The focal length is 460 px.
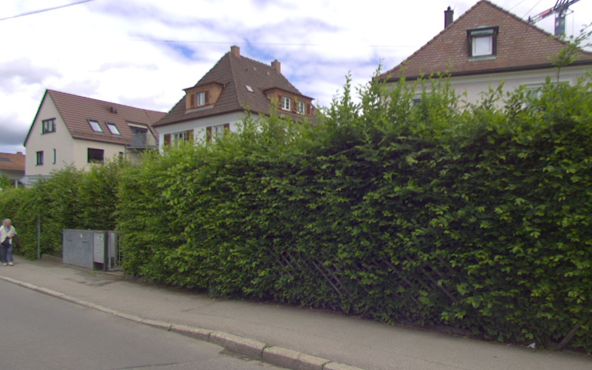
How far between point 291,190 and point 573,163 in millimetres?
4016

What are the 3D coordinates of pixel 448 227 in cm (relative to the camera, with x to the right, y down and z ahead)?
(185, 50, 545)

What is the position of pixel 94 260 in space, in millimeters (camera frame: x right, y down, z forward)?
(-5678, 2099, 13353)

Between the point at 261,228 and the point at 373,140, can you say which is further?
the point at 261,228

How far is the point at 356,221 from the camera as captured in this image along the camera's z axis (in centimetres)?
633

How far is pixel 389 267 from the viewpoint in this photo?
606cm

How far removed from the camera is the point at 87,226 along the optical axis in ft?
48.5

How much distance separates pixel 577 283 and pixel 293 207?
407 centimetres

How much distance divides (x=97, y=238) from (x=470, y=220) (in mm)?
11036

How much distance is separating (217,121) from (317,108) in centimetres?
2380

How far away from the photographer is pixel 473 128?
5617 mm

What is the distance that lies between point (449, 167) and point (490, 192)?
62 cm

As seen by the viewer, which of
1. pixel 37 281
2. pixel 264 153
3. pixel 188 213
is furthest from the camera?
pixel 37 281

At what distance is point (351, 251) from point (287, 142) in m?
3.21

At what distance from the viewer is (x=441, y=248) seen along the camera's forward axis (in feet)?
18.1

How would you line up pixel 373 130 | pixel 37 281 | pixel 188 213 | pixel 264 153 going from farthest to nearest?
pixel 37 281 → pixel 188 213 → pixel 264 153 → pixel 373 130

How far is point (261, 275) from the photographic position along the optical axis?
7397 mm

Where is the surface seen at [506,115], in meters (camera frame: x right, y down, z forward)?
(2.30, -0.74, 4.91)

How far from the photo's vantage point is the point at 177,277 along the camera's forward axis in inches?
392

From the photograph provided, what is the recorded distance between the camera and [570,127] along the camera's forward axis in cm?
476

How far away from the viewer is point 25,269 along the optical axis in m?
15.0

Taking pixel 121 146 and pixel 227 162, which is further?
pixel 121 146

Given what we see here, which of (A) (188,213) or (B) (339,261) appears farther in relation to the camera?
(A) (188,213)
